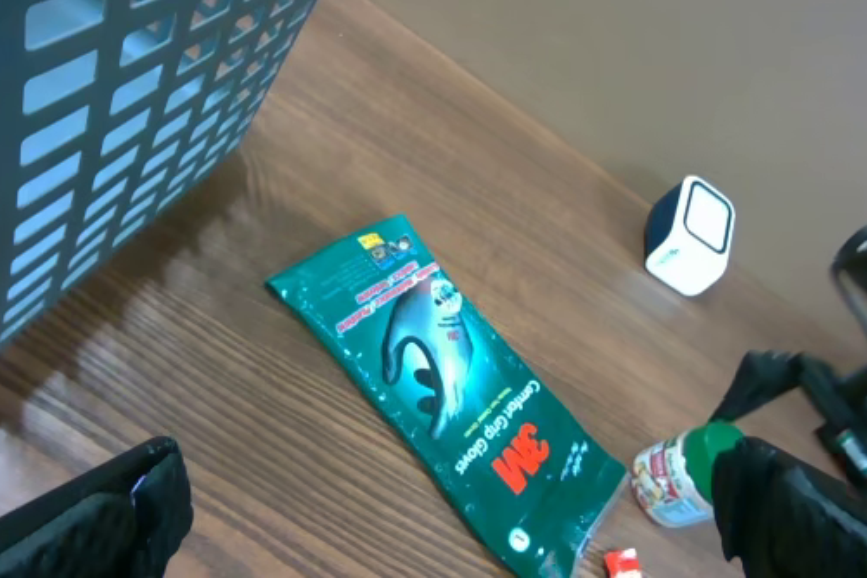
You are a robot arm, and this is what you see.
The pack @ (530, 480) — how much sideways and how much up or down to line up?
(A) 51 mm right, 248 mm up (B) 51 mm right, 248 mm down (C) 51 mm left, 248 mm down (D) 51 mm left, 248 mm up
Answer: B
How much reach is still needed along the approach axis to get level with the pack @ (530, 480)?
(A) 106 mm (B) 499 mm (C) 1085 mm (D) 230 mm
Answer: D
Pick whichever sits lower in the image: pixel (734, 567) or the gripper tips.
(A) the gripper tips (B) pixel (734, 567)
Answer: B
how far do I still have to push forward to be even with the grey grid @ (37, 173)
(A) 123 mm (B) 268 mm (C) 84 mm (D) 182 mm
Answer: A
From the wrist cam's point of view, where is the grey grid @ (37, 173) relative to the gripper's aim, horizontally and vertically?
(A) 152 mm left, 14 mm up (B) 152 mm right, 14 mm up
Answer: A
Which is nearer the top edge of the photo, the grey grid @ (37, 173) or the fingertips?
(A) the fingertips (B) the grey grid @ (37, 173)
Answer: B
